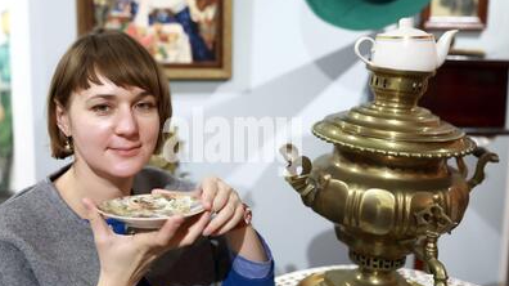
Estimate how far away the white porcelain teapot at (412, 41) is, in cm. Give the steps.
Edges: (357, 39), (449, 51)
Actual size ≈ 14.1 cm
Size in pixels = √((449 - 357)² + (51 - 39)²) = 93 px
Focal length ≈ 540 px
Distance from the camera = focal length · actual size / size in pixels = 540 · 14.1 / 93 = 81.9 cm
